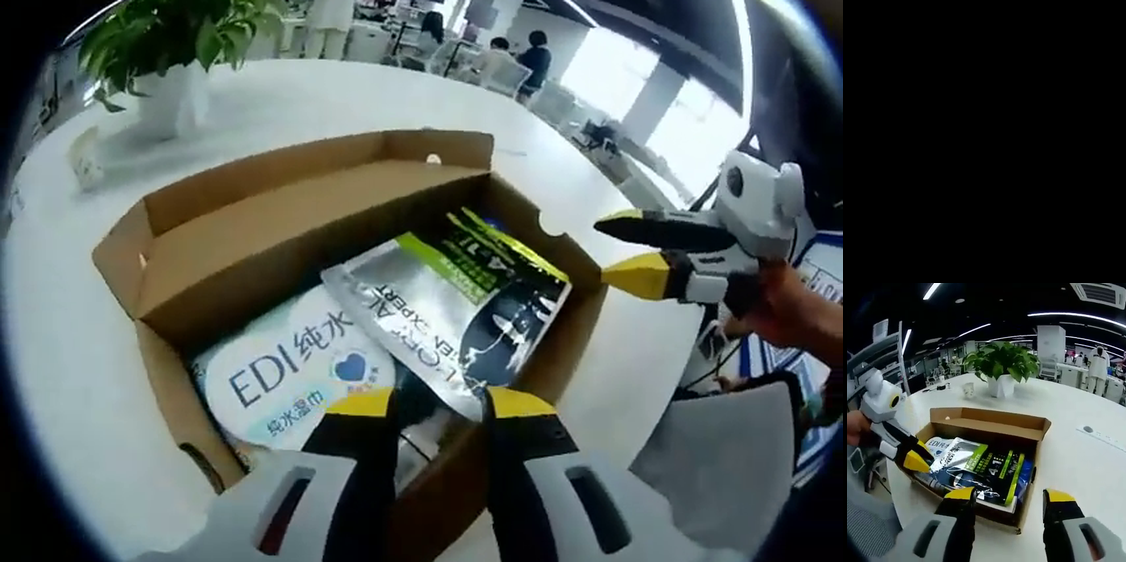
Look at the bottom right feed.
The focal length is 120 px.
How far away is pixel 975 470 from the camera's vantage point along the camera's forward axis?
196 mm

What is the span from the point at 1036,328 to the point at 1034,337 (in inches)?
18.62

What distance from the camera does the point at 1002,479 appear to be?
6.88 inches

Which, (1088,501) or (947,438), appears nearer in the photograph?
(1088,501)

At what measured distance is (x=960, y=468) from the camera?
20.1 centimetres

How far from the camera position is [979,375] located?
71.7 cm

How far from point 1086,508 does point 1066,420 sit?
333mm

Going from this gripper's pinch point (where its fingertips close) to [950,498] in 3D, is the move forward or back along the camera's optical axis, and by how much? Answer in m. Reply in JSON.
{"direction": "back", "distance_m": 0.035}

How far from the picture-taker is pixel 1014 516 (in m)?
0.128

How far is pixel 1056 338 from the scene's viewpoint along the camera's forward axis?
12.078 ft

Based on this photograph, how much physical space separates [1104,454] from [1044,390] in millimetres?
577

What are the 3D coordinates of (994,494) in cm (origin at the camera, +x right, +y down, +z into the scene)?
(0.8, 10.2, 15.3)

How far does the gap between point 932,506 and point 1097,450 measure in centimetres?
45.6

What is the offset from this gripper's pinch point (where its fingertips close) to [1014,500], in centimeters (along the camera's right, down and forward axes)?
(0.1, 4.1, 2.3)

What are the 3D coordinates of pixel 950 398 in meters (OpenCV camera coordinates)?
(-0.241, -0.158, 0.772)

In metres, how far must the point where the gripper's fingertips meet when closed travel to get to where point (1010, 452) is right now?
0.113

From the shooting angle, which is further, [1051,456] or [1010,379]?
[1010,379]

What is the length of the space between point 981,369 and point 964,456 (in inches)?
19.37

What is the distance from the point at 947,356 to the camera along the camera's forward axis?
17.595ft

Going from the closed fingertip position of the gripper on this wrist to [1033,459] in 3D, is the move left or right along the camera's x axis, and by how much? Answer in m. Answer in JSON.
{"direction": "right", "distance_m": 0.049}

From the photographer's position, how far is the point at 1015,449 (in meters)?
0.233

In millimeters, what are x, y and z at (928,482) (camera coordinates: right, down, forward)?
(-133, 123, 224)

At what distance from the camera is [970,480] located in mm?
178

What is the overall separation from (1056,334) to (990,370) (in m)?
5.410

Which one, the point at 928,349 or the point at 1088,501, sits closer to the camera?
the point at 1088,501

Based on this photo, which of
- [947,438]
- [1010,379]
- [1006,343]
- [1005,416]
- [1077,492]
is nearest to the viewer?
[1077,492]

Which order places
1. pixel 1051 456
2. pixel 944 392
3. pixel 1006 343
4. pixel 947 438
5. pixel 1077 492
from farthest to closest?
pixel 944 392 > pixel 1006 343 > pixel 947 438 > pixel 1051 456 > pixel 1077 492
